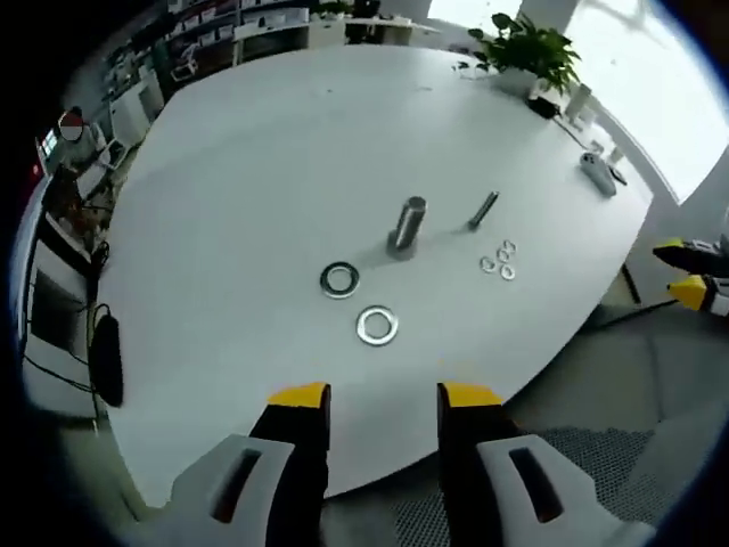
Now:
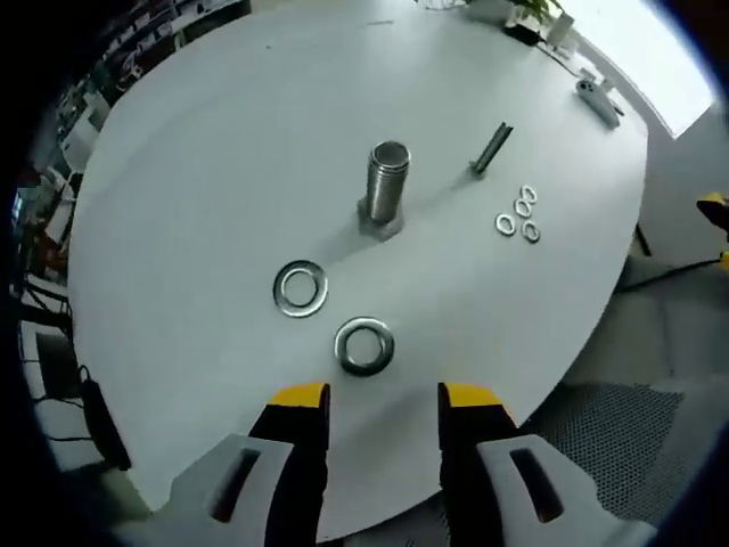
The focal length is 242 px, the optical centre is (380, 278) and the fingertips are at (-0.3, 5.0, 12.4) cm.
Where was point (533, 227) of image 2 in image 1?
[509, 270]
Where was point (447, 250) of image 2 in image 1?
[443, 275]
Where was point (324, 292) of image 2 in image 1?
[356, 285]
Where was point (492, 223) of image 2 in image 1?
[478, 263]
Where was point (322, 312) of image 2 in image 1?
[354, 298]
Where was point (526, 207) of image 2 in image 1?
[507, 255]
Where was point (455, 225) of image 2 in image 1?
[451, 259]
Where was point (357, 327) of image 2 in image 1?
[375, 312]
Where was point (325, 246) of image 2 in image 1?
[361, 256]
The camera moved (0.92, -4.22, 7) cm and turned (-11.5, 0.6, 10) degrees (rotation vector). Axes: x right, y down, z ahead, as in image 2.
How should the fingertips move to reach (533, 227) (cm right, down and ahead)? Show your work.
Match in image 1: (509, 270)
Lens distortion: too large to triangulate
Depth ≈ 17.4 cm
Right of the camera ≈ 13.2 cm
Down from the camera ≈ -4.3 cm
Offset = (right, down, depth) - fingertips = (13.2, -4.3, 17.4) - (-0.3, 5.0, 12.4) = (13.5, -9.3, 5.0) cm
Between the fingers? no
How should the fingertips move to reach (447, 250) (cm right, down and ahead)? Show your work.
Match in image 1: (443, 275)
Lens distortion: small
Without the rotation = (443, 275) rotated by (11.5, -0.6, -10) degrees = (436, 215)
Shift in y = 215 - 250 = -35 px
Pixels from centre = 215 - 278 = -63 px
Depth = (focal length · move down - pixels from centre · move ahead) / shift = (242 · (-4.22) - (-63) · 7) / (-35) = (-1021.24 - (-441)) / (-35) = -580.24 / (-35) = 16.6 cm
Right of the camera ≈ 4.7 cm
Down from the camera ≈ -2.0 cm
Offset = (right, down, depth) - fingertips = (4.7, -2.0, 16.6) - (-0.3, 5.0, 12.4) = (5.0, -7.0, 4.2) cm
Between the fingers? no
